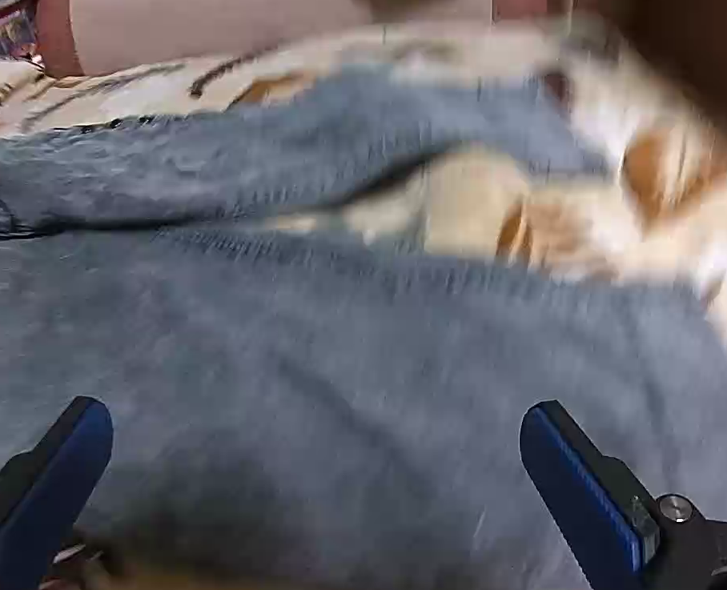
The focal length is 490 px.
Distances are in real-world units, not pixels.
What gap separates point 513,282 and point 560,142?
197 millimetres

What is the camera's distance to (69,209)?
0.31m

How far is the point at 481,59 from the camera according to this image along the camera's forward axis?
0.55 m

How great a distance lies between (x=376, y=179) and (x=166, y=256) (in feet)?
0.49

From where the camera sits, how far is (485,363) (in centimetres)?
23.3

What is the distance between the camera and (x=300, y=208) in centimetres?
31.7

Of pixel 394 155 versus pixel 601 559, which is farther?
pixel 394 155

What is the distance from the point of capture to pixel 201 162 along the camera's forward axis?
35.3cm

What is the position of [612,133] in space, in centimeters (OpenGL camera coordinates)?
(23.8, 14.5, -40.2)

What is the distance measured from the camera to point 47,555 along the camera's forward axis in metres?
0.07

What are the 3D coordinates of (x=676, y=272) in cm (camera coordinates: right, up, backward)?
(20.4, 1.0, -27.3)

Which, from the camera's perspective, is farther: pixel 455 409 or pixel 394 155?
pixel 394 155

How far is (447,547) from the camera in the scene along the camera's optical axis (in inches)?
6.79

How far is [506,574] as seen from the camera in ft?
0.54

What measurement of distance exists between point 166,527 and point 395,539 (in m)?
0.10

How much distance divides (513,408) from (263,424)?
11.5 cm

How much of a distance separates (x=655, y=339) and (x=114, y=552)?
0.914 feet

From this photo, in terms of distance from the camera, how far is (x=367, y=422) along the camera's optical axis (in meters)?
0.22

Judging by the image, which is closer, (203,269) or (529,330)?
(529,330)

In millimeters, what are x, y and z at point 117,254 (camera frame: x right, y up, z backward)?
(-166, 26, -303)

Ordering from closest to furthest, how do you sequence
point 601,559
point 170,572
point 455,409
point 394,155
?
1. point 601,559
2. point 170,572
3. point 455,409
4. point 394,155

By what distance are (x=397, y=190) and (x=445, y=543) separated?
0.24 meters

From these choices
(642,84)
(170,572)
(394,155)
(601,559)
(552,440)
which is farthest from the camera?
(642,84)
